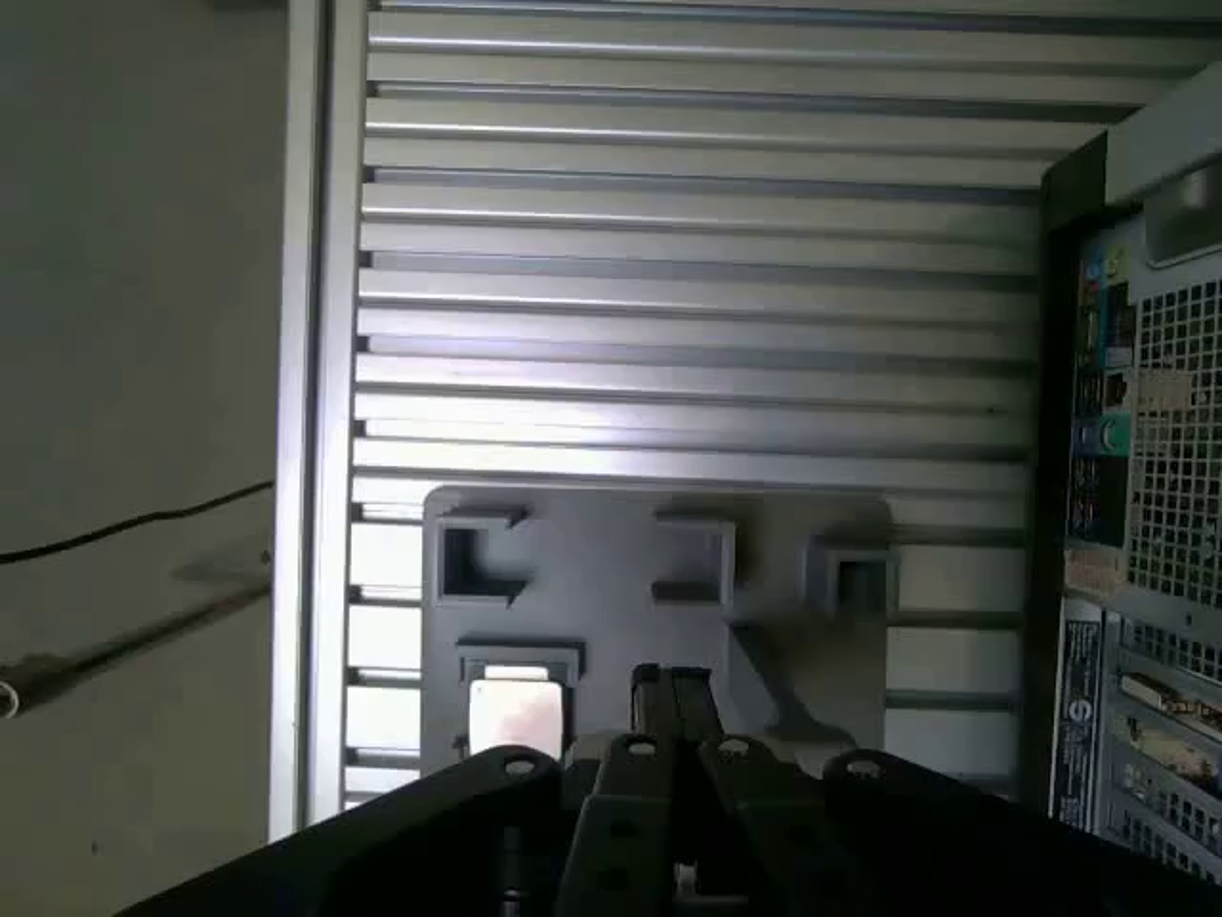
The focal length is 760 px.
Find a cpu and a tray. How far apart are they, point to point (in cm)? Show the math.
Cpu: pixel (516, 719), depth ~ 34.0 cm
Tray: pixel (611, 619), depth ~ 35.3 cm
Offset in the image plane ~ 6.0 cm
Depth offset = 35.3 - 34.0 = 1.3 cm
Total distance = sqrt(offset in the image plane**2 + depth offset**2) = sqrt(6.0**2 + 1.3**2) = 6.1 cm
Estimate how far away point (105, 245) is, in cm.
118.6
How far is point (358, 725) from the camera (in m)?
0.364
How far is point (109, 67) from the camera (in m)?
1.183
